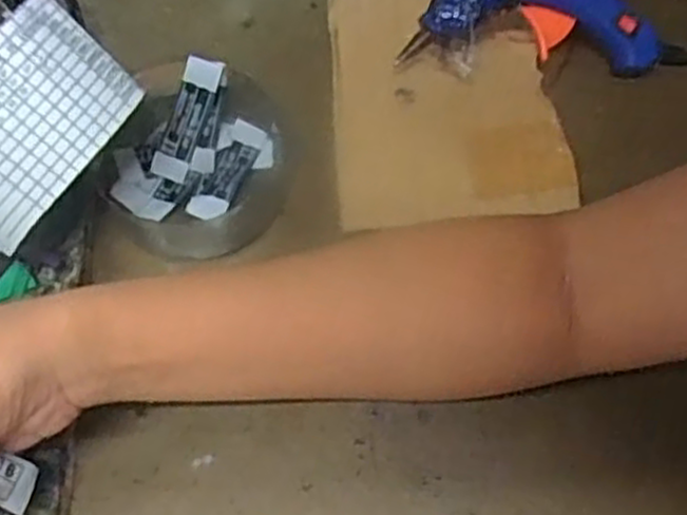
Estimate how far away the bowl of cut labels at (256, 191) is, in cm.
42.1
